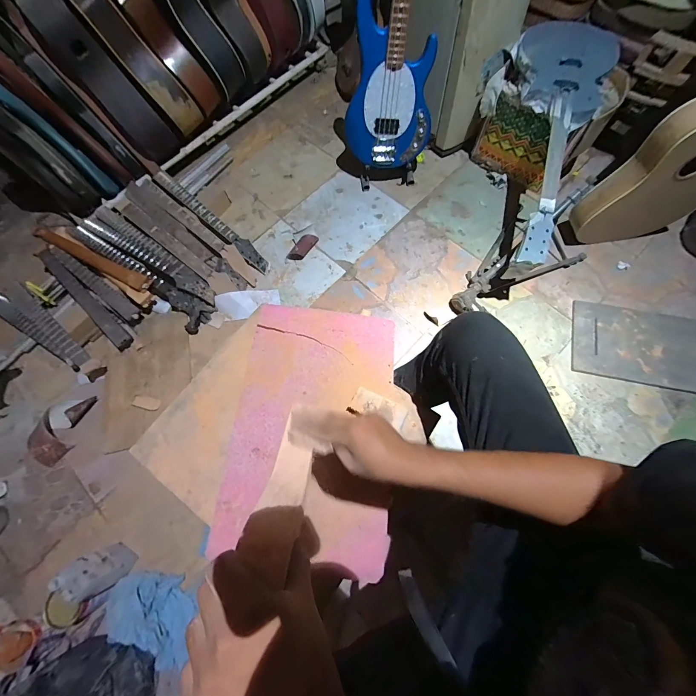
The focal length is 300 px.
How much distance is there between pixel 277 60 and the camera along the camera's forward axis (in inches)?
55.88

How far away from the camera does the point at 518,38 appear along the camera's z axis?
3.436ft

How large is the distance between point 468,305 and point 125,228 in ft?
4.505

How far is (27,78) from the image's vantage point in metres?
1.004

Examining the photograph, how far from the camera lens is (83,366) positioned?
1067 mm

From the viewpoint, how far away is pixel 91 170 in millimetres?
1176

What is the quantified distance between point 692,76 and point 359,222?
1.114m

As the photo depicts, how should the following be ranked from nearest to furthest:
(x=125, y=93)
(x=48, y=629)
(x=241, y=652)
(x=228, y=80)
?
(x=241, y=652) → (x=48, y=629) → (x=125, y=93) → (x=228, y=80)

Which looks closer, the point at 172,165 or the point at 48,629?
the point at 48,629

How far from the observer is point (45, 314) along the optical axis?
1148 mm

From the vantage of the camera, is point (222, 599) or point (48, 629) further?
point (48, 629)

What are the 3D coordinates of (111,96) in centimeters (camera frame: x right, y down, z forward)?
(-84.9, -90.5, 109.4)

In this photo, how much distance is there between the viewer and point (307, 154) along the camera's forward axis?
1.415 metres

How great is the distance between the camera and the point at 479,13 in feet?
3.125

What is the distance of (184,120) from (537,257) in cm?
143.2

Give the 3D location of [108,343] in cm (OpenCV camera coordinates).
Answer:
(-91.4, -1.5, 116.1)

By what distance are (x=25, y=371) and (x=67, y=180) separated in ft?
2.414

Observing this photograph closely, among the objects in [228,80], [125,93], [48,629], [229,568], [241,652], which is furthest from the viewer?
[228,80]

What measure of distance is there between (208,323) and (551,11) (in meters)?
1.867

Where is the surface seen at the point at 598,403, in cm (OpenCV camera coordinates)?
(81.9, 18.2, 99.5)

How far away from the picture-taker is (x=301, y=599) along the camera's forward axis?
0.843ft

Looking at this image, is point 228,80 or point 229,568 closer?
point 229,568

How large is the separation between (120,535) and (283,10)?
6.987ft
